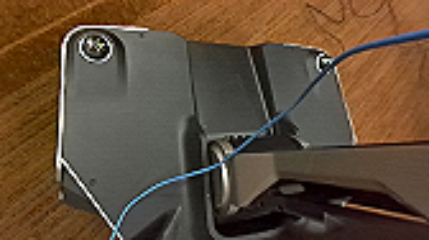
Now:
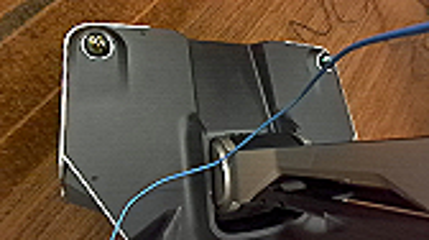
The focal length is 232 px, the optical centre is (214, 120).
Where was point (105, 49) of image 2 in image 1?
moved
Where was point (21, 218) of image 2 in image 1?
[11, 187]
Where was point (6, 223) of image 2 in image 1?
out of view
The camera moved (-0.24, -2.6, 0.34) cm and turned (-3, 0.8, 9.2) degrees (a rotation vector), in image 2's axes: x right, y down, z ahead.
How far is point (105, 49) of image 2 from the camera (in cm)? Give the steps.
Match in image 1: it moved, so can't triangulate
Estimated depth ≈ 41.4 cm
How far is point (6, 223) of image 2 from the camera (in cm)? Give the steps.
Match in image 1: out of view, so can't triangulate
Estimated depth ≈ 55.8 cm
